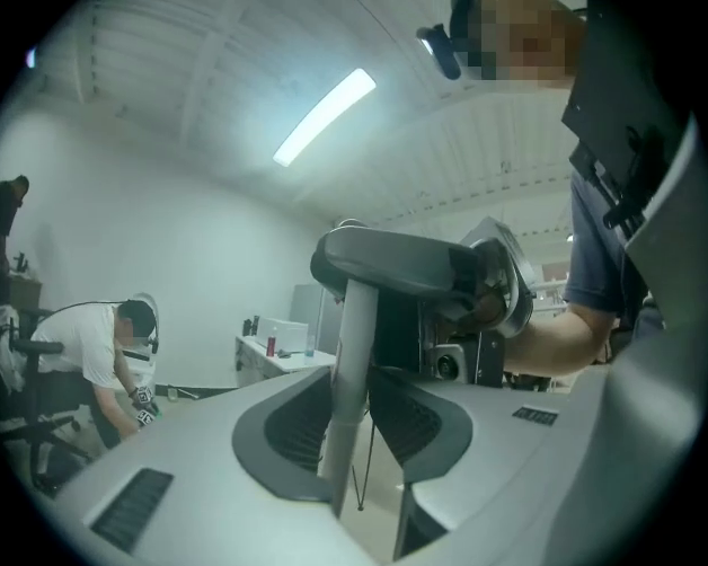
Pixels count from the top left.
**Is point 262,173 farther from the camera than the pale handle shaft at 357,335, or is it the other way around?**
point 262,173

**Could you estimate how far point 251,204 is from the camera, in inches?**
74.3 inches

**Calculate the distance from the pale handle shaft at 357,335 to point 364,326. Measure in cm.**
0.8 centimetres

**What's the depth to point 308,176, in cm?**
212.0 centimetres

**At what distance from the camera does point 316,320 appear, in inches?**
75.4 inches

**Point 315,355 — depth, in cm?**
141.9 centimetres

